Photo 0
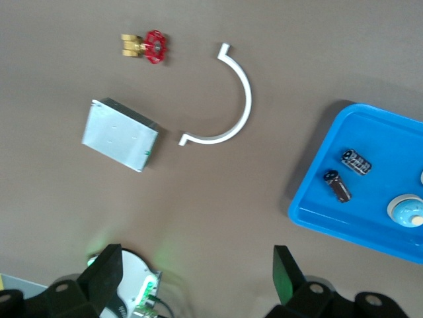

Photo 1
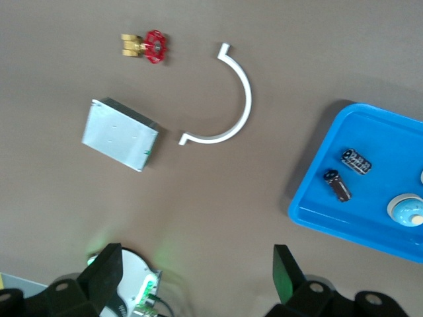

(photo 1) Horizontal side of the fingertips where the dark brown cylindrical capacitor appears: right
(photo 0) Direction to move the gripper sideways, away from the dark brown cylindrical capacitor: left.
